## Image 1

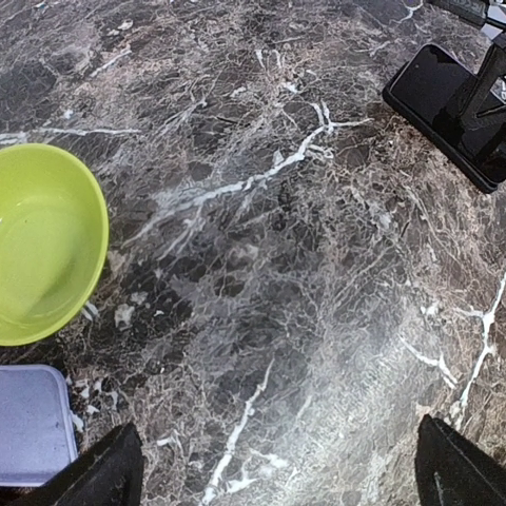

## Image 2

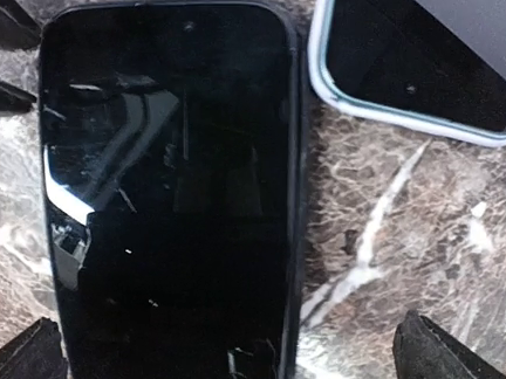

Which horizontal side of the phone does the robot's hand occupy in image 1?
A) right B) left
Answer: B)
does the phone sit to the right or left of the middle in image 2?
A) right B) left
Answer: A)
